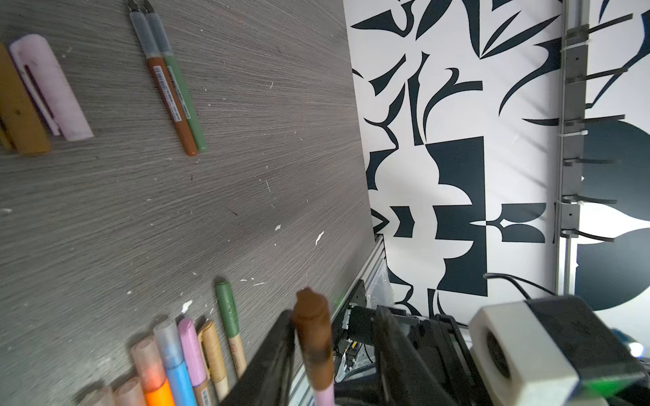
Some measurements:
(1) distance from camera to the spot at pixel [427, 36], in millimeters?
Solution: Approximately 557 mm
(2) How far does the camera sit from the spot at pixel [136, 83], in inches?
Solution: Approximately 7.4 in
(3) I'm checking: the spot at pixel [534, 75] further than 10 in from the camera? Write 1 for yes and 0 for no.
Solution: 1
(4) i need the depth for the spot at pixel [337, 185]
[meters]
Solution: Approximately 0.494 m
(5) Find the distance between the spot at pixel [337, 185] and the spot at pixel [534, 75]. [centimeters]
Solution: Approximately 47.9 cm
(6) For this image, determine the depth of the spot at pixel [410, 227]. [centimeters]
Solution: Approximately 70.0 cm
